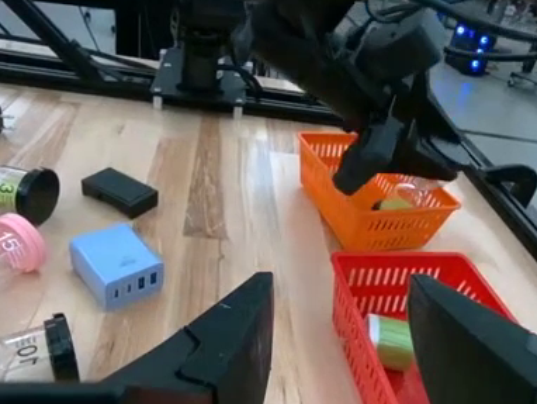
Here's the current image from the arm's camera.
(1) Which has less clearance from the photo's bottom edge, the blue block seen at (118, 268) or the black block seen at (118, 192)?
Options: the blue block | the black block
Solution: the blue block
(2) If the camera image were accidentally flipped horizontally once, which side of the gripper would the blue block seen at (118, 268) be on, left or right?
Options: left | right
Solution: right
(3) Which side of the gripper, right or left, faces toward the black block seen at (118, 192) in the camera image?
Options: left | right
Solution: left
